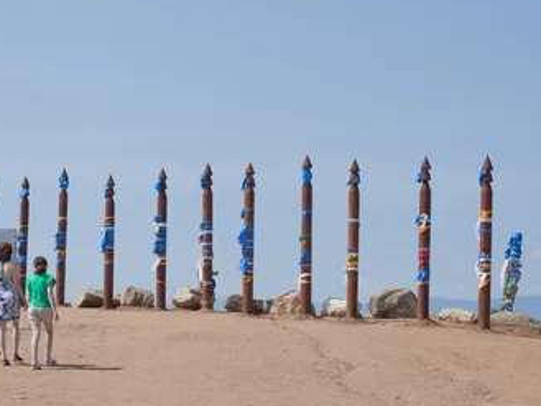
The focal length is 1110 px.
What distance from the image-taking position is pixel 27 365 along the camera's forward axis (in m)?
17.1

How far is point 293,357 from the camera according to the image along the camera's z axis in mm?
17999

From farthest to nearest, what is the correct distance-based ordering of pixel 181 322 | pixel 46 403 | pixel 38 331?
pixel 181 322
pixel 38 331
pixel 46 403

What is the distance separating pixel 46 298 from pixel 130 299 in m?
11.2

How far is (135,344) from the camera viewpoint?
19.3 metres

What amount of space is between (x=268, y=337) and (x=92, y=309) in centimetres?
760

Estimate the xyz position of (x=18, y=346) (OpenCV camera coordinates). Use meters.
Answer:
(-4.34, 2.47, 19.13)

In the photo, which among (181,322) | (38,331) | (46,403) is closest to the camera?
(46,403)

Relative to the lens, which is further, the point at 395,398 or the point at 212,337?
the point at 212,337

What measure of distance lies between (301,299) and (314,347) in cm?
504

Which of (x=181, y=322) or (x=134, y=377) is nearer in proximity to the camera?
(x=134, y=377)

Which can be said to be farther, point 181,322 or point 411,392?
point 181,322

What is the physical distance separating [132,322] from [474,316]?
7.41m

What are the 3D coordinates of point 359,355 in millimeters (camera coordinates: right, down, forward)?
(1467, 2527, 18368)

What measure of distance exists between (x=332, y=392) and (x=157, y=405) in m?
2.71

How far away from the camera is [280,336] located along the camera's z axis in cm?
2006

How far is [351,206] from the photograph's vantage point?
75.9 feet

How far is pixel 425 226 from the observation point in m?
22.3

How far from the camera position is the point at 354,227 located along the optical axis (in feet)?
75.9

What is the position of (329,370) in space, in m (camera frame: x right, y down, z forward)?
(0.92, 2.60, 17.20)

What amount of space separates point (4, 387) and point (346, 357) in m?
5.80

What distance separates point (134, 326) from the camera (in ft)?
70.5

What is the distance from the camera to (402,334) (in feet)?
67.7
